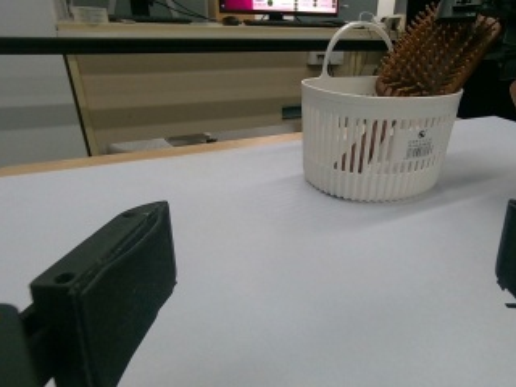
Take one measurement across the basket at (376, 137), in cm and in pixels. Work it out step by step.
True size ~ 14.6 cm
Opposite edges: (301, 94), (448, 137)
Size in the image = sqrt((448 - 301)**2 + (137 - 94)**2) = 153 px
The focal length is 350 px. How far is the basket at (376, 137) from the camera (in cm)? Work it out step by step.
Depth = focal length * true size / size in the image = 350 * 14.6 / 153 = 33.4 cm
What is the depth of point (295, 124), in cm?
163.8
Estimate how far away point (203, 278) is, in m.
0.237
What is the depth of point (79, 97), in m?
1.229
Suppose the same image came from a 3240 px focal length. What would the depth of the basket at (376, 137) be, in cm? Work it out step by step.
Depth = focal length * true size / size in the image = 3240 * 14.6 / 153 = 309.2 cm
